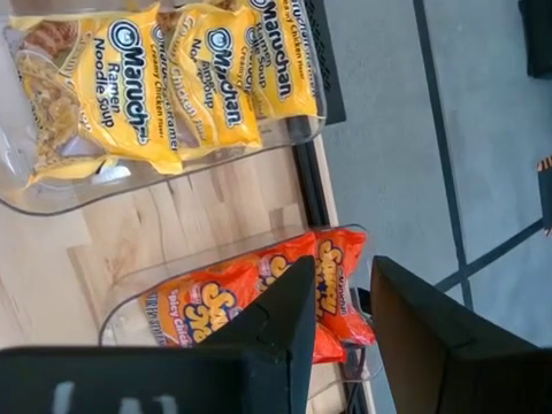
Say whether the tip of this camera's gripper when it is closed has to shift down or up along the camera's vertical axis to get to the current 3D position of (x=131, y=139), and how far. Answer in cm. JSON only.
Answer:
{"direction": "up", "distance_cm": 7.1}

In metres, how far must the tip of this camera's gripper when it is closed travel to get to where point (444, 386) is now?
0.051

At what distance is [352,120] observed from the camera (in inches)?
58.37

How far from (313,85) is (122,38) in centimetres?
15.3

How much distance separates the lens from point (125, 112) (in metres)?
0.300

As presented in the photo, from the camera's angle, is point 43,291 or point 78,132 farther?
point 43,291

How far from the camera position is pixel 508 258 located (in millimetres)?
2064

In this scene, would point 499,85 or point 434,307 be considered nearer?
point 434,307

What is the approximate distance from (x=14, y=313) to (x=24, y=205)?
0.300 ft

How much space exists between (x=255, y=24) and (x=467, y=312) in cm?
31.8

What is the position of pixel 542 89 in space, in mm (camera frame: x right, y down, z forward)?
(1634, -726, 2119)

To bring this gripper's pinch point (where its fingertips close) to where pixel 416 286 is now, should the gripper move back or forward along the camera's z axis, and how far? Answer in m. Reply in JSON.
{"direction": "back", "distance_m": 0.027}

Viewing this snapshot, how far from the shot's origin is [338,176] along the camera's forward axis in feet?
4.810

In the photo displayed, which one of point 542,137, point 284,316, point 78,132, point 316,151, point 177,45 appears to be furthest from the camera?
point 542,137

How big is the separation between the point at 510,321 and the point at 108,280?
2.441 m

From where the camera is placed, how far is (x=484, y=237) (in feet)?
6.349

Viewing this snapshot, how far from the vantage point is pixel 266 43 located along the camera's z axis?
0.326m

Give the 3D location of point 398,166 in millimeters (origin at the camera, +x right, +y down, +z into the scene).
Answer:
(546, -181, 1608)

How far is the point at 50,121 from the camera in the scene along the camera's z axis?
296mm

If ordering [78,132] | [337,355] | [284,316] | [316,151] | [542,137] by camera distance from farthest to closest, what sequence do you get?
[542,137]
[316,151]
[337,355]
[78,132]
[284,316]

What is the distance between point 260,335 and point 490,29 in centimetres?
231.0

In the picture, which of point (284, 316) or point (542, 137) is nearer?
point (284, 316)

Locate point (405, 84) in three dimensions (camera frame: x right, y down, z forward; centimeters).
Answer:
(57.4, -54.2, 159.8)

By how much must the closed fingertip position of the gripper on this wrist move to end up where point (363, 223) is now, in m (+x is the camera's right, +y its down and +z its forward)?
(0.352, 0.051, 1.430)

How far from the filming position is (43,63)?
0.284 m

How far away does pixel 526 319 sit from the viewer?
7.216ft

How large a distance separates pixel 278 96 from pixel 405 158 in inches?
56.19
